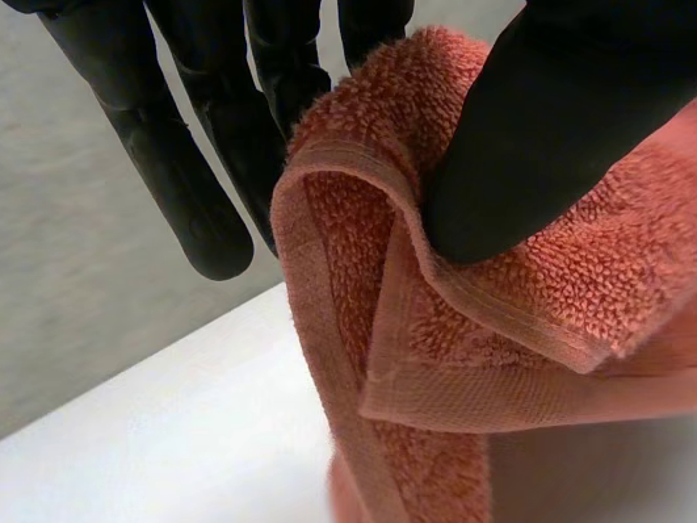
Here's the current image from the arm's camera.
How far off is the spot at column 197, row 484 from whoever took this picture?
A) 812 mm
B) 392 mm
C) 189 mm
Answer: B
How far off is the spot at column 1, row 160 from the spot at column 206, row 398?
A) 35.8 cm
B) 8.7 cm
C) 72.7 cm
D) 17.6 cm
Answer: A
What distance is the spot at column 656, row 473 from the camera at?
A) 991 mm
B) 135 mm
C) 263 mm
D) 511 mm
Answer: C
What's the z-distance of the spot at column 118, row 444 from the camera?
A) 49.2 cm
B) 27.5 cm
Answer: A
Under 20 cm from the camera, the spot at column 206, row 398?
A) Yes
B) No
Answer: B
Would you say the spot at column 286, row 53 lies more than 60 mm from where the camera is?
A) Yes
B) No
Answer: A
